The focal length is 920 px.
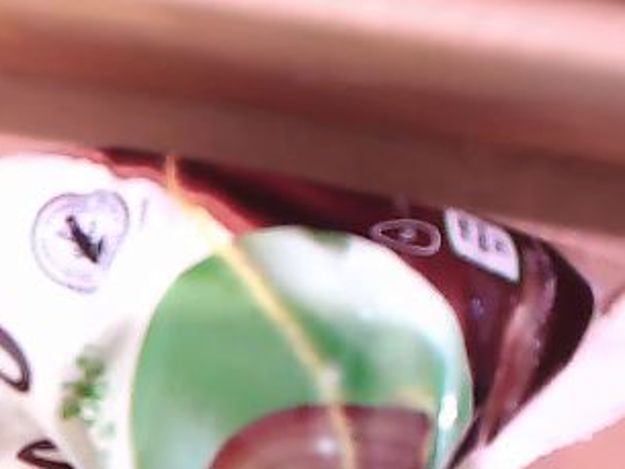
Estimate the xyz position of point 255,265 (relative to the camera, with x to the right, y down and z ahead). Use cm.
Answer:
(-0.6, 0.3, 9.5)

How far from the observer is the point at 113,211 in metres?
0.10

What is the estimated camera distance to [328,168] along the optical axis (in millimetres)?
167

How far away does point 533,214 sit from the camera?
0.17 metres

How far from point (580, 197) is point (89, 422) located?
0.337 ft

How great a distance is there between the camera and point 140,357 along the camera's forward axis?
0.300ft

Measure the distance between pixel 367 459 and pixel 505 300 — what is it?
26 mm

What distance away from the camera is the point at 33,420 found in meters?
0.10

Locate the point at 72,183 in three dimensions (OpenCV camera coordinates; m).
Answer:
(-0.027, -0.006, 0.105)

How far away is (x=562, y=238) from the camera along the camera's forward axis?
0.17m

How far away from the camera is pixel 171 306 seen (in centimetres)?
9.3

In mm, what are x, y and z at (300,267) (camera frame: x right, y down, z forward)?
(-1, 3, 96)

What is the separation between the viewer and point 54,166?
0.349 ft

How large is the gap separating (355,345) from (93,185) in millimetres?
36

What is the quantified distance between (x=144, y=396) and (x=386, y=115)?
8.2 centimetres

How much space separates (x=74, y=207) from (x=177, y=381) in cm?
2.5

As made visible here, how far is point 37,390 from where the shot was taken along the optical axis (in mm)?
100

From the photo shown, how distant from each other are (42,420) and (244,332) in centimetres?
2.8
